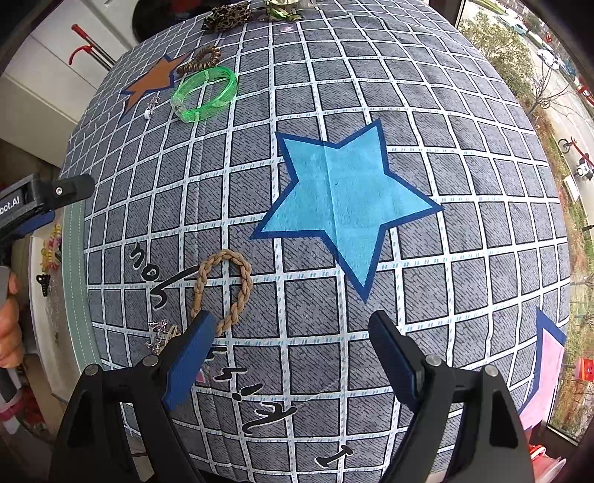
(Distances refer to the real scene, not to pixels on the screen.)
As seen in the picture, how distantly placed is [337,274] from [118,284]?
0.205 metres

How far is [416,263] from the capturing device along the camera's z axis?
13.8 cm

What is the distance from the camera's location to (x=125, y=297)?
175mm

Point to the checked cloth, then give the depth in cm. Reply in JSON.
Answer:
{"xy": [371, 297], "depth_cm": 14.0}

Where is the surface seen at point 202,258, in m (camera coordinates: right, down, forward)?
(-0.066, 0.003, 0.164)

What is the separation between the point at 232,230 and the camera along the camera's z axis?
0.163 metres

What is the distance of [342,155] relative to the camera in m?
0.157

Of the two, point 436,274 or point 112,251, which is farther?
point 112,251

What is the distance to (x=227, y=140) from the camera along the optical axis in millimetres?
176

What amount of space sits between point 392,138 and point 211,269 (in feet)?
0.566

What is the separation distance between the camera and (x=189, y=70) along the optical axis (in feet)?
0.635

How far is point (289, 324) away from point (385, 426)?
11.1cm

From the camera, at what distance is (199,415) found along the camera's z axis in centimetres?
14.6

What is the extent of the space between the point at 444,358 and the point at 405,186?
12.9 cm

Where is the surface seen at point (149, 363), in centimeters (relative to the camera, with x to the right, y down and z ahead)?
(-5.3, 4.2, 6.7)

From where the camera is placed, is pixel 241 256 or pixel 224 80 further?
pixel 224 80

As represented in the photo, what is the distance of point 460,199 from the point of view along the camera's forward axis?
13.6 cm
